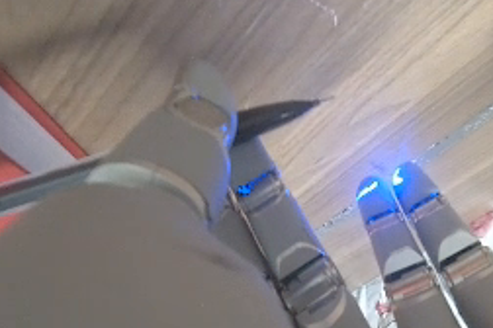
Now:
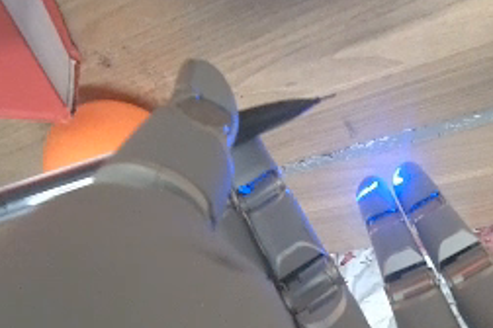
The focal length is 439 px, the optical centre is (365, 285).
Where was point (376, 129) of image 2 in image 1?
[403, 158]
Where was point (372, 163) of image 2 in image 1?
hidden
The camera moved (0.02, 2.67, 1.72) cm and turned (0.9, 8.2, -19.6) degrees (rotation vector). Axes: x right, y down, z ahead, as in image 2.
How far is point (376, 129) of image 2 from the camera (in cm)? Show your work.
Match in image 1: (403, 158)
Lens distortion: small, but non-square pixels can throw off triangulation
Depth by eye ≈ 31.2 cm
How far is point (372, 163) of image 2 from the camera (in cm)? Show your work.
Match in image 1: hidden, so can't triangulate
Depth by eye ≈ 36.0 cm
